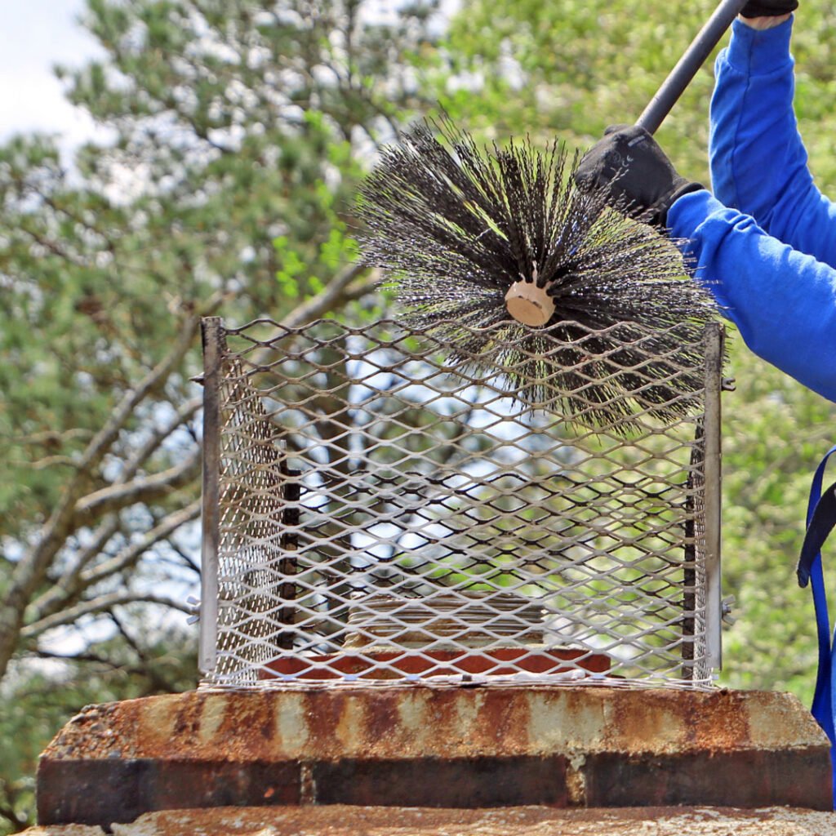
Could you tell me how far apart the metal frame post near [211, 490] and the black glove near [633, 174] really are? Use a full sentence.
The 3D distance between the metal frame post near [211, 490] and the black glove near [633, 174] comes to 1.8 feet.
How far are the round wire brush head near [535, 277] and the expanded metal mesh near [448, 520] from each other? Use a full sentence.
Measured point to point, the round wire brush head near [535, 277] and the expanded metal mesh near [448, 520] are 0.8 feet apart.
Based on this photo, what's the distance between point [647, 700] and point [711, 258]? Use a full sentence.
The vector from point [647, 700] to point [711, 258] has a length of 1.5 feet.
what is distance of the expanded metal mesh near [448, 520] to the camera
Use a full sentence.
Relative to the camera, the expanded metal mesh near [448, 520] sits at a depth of 5.7 feet.
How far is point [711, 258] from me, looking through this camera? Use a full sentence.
Measured from the camera, point [711, 258] is 5.8 feet away.
